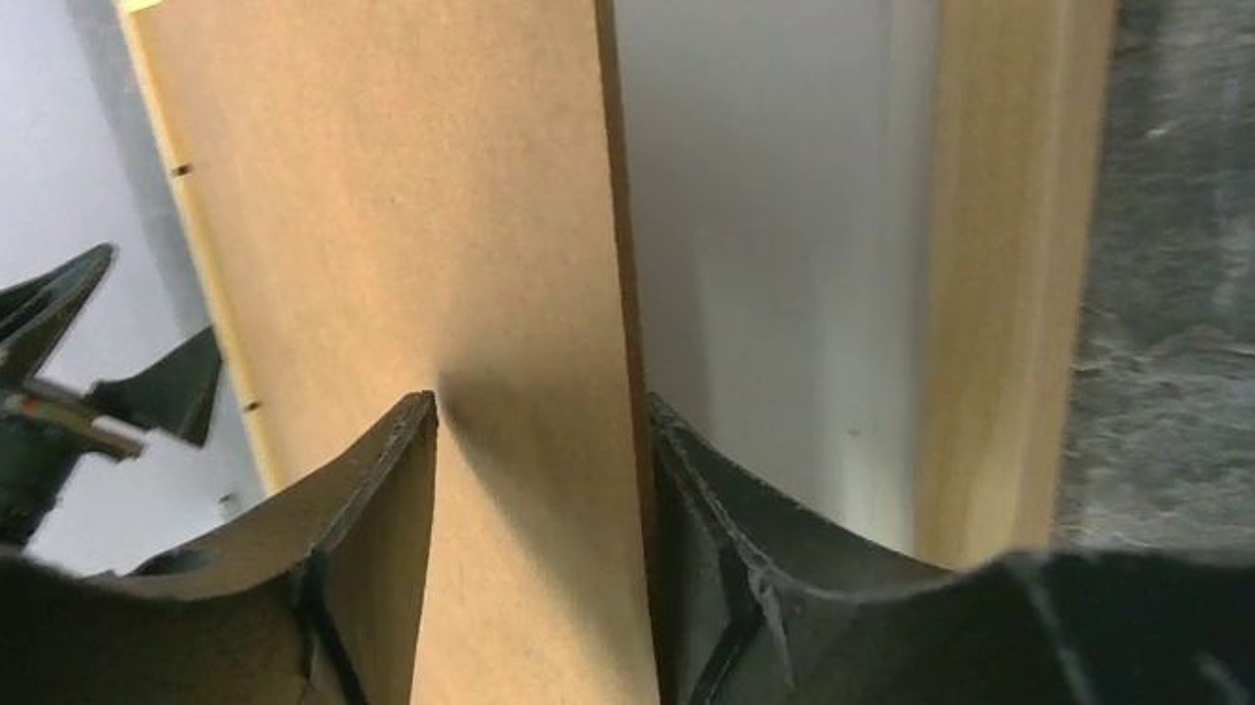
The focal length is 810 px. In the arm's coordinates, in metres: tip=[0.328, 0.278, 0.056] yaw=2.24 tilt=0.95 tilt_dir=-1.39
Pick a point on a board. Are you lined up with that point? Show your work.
Board: at (370, 38)
Where the gripper would land if it went straight down: (531, 408)
Offset right in the picture: about -0.042 m
Offset up in the picture: about 0.061 m
Picture right, in the arm's axes = (cos(yaw), sin(yaw)) = (cos(2.24), sin(2.24)) = (-0.620, 0.784)
Picture up, in the arm's axes = (-sin(yaw), cos(yaw)) = (-0.784, -0.620)
Move = offset right * picture right + offset up * picture up = -0.042 * (-0.620, 0.784) + 0.061 * (-0.784, -0.620) = (-0.022, -0.071) m
New position = tip + move = (0.328, 0.278) + (-0.022, -0.071) = (0.306, 0.207) m
Distance to move = sqrt((-0.022)^2 + (-0.071)^2) = 0.074 m
Lined up (within 0.02 m)? 0.074 >= 0.02, so no
